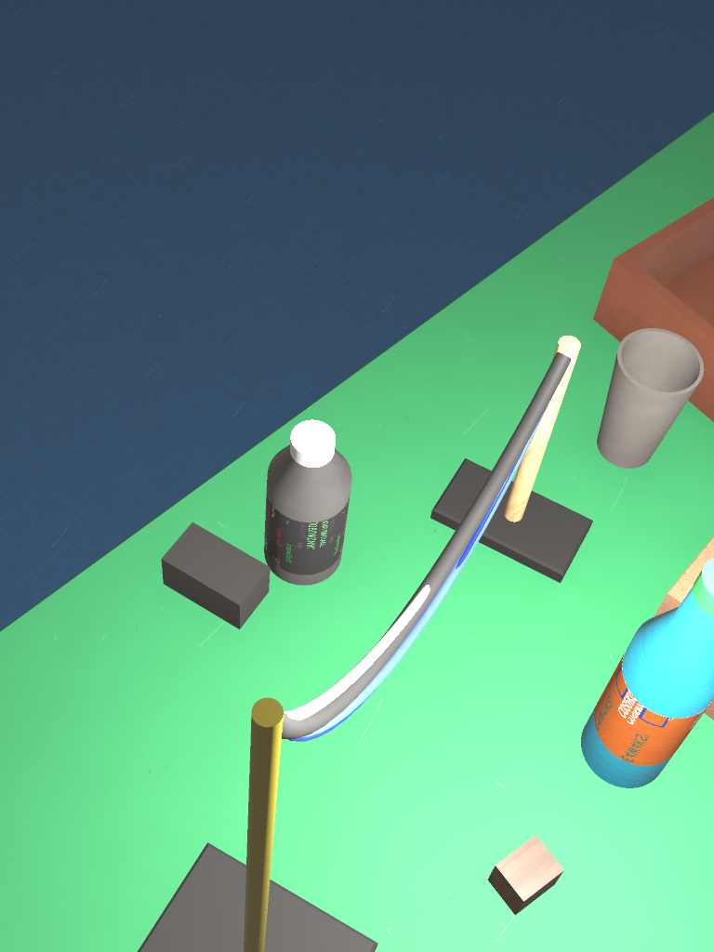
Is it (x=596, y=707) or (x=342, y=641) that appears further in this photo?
(x=342, y=641)

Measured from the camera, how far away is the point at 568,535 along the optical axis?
974 mm

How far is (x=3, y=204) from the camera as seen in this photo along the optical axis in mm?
2004

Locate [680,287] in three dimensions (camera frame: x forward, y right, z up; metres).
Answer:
(1.153, 0.291, 0.170)

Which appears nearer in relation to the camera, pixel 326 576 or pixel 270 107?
pixel 326 576

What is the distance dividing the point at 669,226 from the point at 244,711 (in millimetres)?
551

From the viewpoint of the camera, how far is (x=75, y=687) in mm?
886

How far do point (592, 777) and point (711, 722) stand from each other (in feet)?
0.331

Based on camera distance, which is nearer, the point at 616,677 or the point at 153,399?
the point at 616,677

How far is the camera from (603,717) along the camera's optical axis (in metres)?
0.838

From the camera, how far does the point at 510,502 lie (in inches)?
37.84

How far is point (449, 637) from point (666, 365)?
27.6 centimetres

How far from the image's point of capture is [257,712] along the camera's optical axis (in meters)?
0.491

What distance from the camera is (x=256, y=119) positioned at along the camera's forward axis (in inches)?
85.34

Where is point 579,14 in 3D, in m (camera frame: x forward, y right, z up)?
(2.415, 0.421, 0.872)

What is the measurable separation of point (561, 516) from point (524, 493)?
5.4 cm

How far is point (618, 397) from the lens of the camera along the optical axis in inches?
38.29

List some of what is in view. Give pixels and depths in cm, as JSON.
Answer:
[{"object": "block", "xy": [525, 874], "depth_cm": 80.6}]
